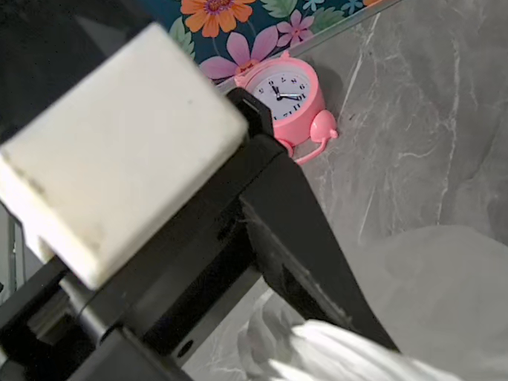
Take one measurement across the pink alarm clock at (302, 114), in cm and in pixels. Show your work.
Real size ≈ 13.7 cm
Edges: (264, 61), (325, 146)
Size in pixels = sqrt((325 - 264)^2 + (146 - 61)^2) = 105 px
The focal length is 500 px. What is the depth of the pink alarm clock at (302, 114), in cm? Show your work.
Depth = focal length * real size / size in pixels = 500 * 13.7 / 105 = 65.2 cm
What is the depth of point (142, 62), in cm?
7.8
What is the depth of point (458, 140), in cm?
54.9
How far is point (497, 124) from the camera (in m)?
0.55
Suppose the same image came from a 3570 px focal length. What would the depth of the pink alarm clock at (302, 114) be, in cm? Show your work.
Depth = focal length * real size / size in pixels = 3570 * 13.7 / 105 = 465.8 cm
